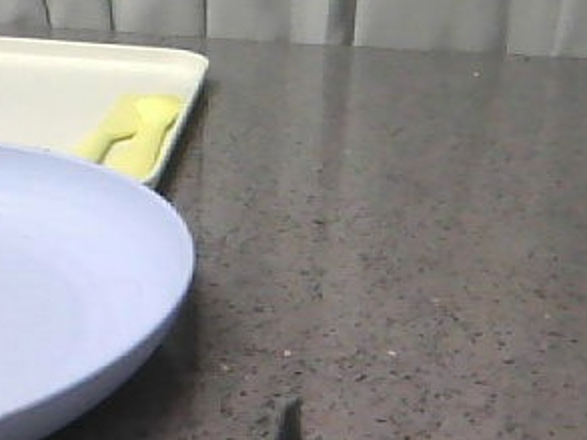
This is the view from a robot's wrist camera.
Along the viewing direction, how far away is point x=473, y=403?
298 millimetres.
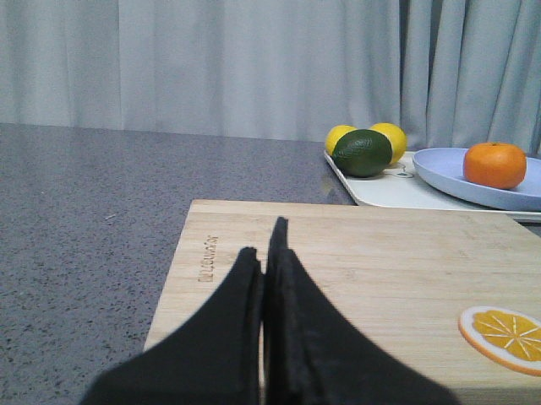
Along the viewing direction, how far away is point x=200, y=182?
526 millimetres.
